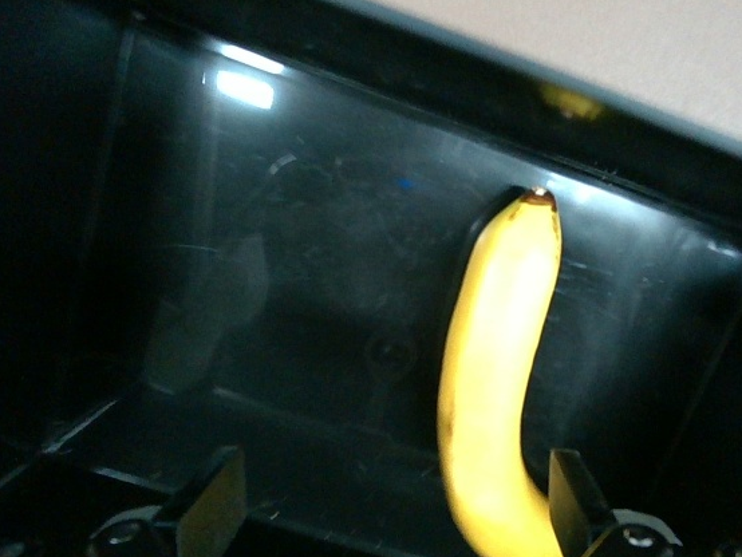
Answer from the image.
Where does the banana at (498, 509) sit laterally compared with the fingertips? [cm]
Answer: Just about 4.0 cm to the right.
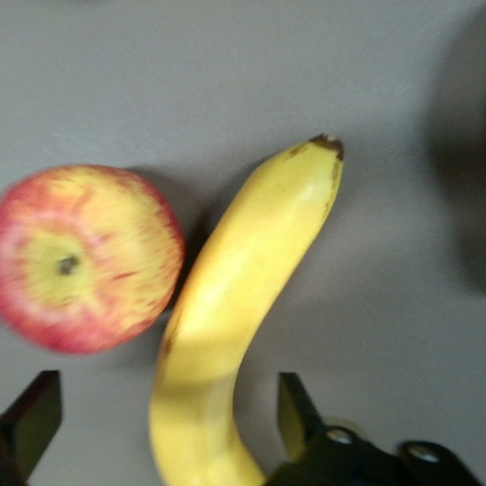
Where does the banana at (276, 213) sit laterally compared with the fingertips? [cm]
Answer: Just about 4.1 cm to the right.
